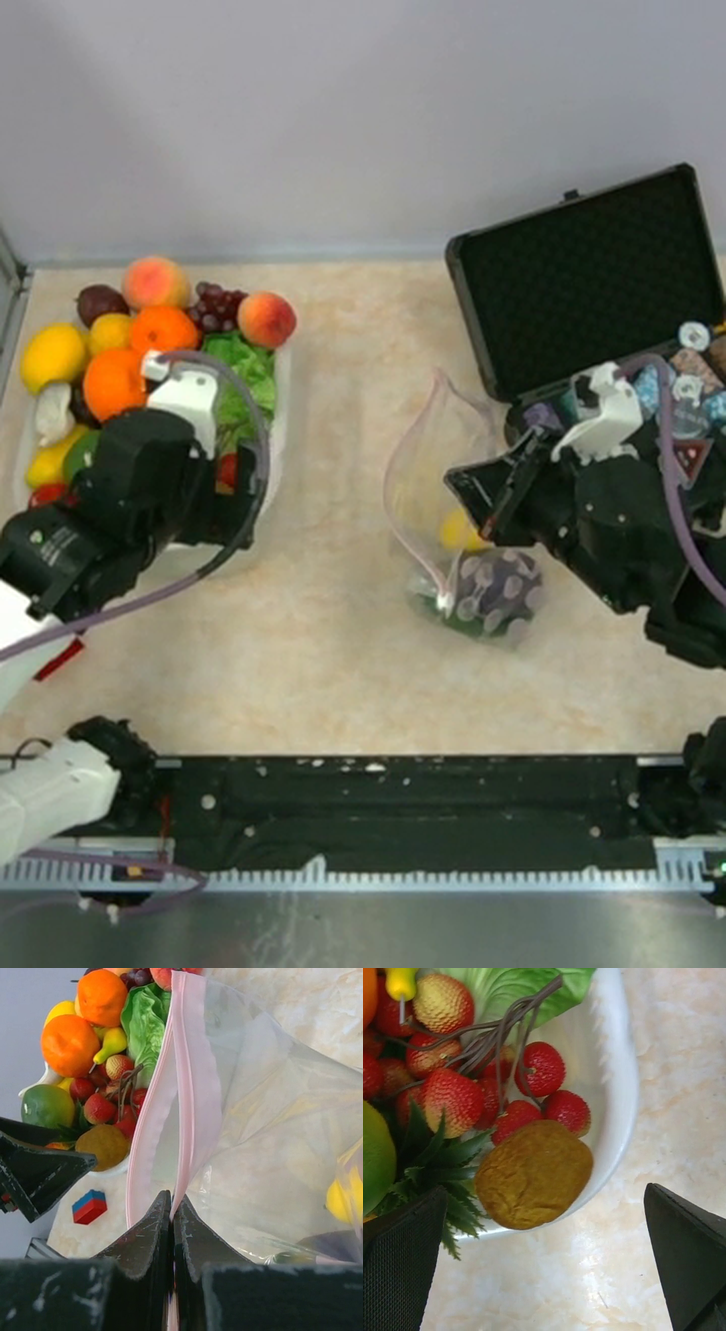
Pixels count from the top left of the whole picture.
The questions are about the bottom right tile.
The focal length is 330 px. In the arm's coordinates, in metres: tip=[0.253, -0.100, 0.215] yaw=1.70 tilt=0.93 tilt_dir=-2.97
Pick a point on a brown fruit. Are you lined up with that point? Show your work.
Brown fruit: at (533, 1174)
Spot straight below the gripper: (549, 1189)
Error right in the image ≈ -0.008 m
Error up in the image ≈ 0.008 m
Image right, in the arm's axes = (cos(yaw), sin(yaw)) = (cos(1.70), sin(1.70)) = (-0.129, 0.992)
Image up, in the arm's axes = (-sin(yaw), cos(yaw)) = (-0.992, -0.129)
Move = error right × image right + error up × image up = -0.008 × (-0.129, 0.992) + 0.008 × (-0.992, -0.129) = (-0.007, -0.009) m
Target = tip + move = (0.253, -0.100) + (-0.007, -0.009) = (0.246, -0.109) m
Length of the move = √((-0.007)² + (-0.009)²) = 0.011 m
Lined up (within 0.02 m)? 0.011 < 0.02, so yes
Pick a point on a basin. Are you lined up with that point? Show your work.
Basin: at (618, 1097)
Spot straight below the gripper: (549, 1189)
Error right in the image ≈ 0.040 m
Error up in the image ≈ 0.054 m
Image right, in the arm's axes = (cos(yaw), sin(yaw)) = (cos(1.70), sin(1.70)) = (-0.129, 0.992)
Image up, in the arm's axes = (-sin(yaw), cos(yaw)) = (-0.992, -0.129)
Move = error right × image right + error up × image up = 0.040 × (-0.129, 0.992) + 0.054 × (-0.992, -0.129) = (-0.059, 0.033) m
Target = tip + move = (0.253, -0.100) + (-0.059, 0.033) = (0.194, -0.067) m
Length of the move = √((-0.059)² + 0.033²) = 0.068 m
Lined up (within 0.02 m)? 0.068 ≥ 0.02, so no
